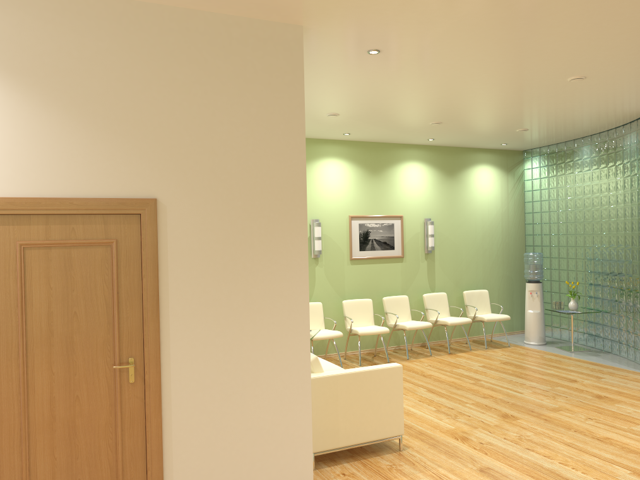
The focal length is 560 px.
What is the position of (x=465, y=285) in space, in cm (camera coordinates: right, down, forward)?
(252, 79, 970)

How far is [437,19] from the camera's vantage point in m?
3.90

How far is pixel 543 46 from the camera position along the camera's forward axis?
4522mm

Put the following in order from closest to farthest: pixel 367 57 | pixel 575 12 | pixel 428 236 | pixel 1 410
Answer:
1. pixel 1 410
2. pixel 575 12
3. pixel 367 57
4. pixel 428 236

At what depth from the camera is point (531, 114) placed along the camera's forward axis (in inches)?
280

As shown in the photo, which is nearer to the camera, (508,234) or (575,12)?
(575,12)

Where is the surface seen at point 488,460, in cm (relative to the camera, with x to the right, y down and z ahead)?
(137, 180, 457)

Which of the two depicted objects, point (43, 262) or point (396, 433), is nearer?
point (43, 262)

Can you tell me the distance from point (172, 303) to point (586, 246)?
747 cm

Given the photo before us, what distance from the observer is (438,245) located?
946cm

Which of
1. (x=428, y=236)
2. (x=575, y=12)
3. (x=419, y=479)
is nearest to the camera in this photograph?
(x=575, y=12)

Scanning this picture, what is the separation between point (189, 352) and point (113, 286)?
64 cm

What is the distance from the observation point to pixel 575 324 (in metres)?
9.22

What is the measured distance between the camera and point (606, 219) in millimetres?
8442

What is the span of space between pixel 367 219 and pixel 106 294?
19.3ft

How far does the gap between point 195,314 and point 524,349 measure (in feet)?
22.0

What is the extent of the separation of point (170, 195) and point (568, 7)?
9.55 feet

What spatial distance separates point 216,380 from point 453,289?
6615 mm

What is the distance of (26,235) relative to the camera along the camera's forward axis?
3.22 metres

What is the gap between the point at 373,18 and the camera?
385 centimetres

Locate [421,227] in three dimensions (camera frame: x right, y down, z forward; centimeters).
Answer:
(170, -21, 932)

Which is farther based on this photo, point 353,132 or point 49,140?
point 353,132

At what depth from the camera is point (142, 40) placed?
11.5 feet
